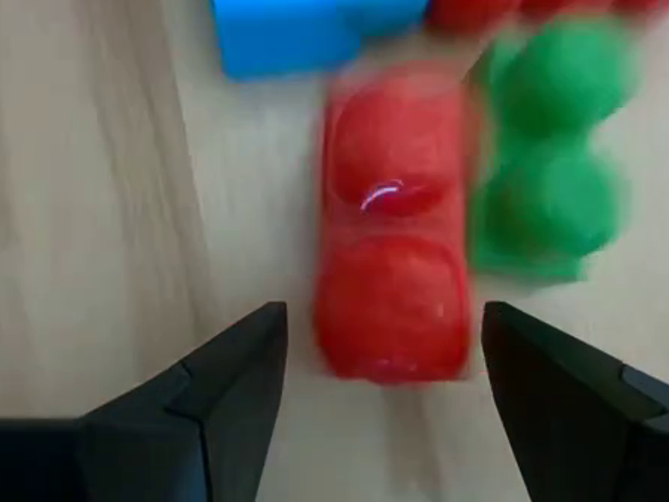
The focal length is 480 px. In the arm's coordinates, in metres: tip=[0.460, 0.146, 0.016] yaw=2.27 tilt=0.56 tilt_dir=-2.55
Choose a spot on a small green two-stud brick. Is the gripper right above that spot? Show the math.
Small green two-stud brick: at (545, 160)
Spot straight below the gripper: (385, 317)
Offset right in the image ≈ 0.034 m
Offset up in the image ≈ 0.034 m
Image right, in the arm's axes = (cos(yaw), sin(yaw)) = (cos(2.27), sin(2.27)) = (-0.644, 0.765)
Image up, in the arm's axes = (-sin(yaw), cos(yaw)) = (-0.765, -0.644)
Move = offset right · image right + offset up · image up = 0.034 · (-0.644, 0.765) + 0.034 · (-0.765, -0.644) = (-0.048, 0.004) m
Target = tip + move = (0.460, 0.146) + (-0.048, 0.004) = (0.412, 0.150) m
Length of the move = √((-0.048)² + 0.004²) = 0.048 m
Lined up (within 0.02 m)? 0.048 ≥ 0.02, so no
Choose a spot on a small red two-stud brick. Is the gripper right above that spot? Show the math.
Small red two-stud brick: at (394, 218)
Spot straight below the gripper: (385, 317)
Offset right in the image ≈ 0.001 m
Offset up in the image ≈ 0.021 m
Image right, in the arm's axes = (cos(yaw), sin(yaw)) = (cos(2.27), sin(2.27)) = (-0.644, 0.765)
Image up, in the arm's axes = (-sin(yaw), cos(yaw)) = (-0.765, -0.644)
Move = offset right · image right + offset up · image up = 0.001 · (-0.644, 0.765) + 0.021 · (-0.765, -0.644) = (-0.017, -0.013) m
Target = tip + move = (0.460, 0.146) + (-0.017, -0.013) = (0.443, 0.133) m
Length of the move = √((-0.017)² + (-0.013)²) = 0.021 m
Lined up (within 0.02 m)? 0.021 ≥ 0.02, so no
